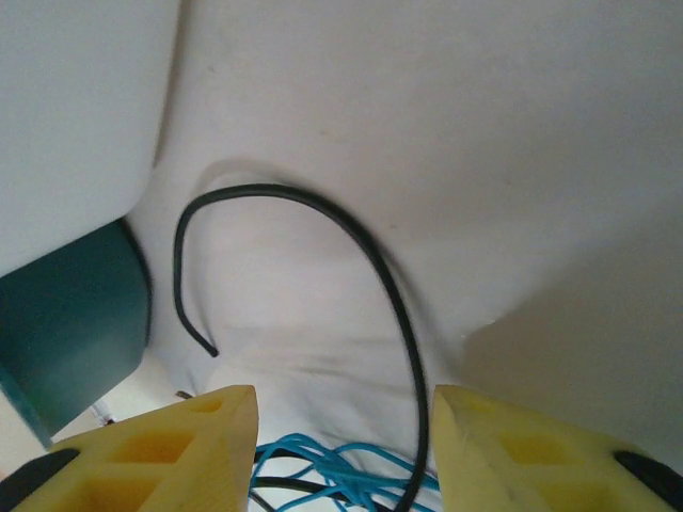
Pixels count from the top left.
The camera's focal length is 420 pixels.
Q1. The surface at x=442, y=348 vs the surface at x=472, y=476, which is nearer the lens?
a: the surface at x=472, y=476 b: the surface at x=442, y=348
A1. a

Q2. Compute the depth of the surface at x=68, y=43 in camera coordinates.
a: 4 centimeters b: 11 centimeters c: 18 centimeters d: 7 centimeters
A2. d

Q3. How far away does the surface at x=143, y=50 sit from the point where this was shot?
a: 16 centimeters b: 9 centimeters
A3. b

